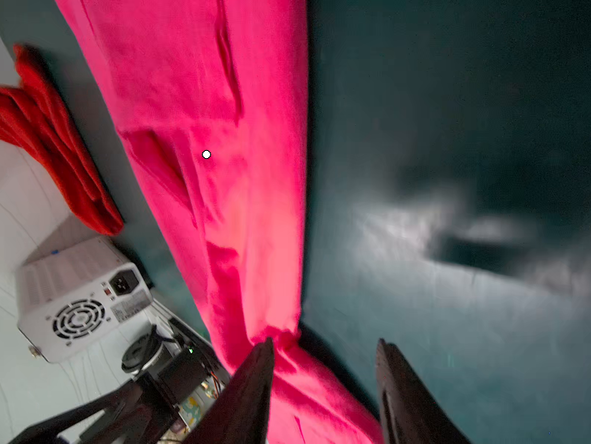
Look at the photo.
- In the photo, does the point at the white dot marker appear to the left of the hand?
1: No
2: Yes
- 2
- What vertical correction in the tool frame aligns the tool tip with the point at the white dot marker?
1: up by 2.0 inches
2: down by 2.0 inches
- 1
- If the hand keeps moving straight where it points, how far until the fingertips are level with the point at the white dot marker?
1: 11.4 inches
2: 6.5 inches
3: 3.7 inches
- 3
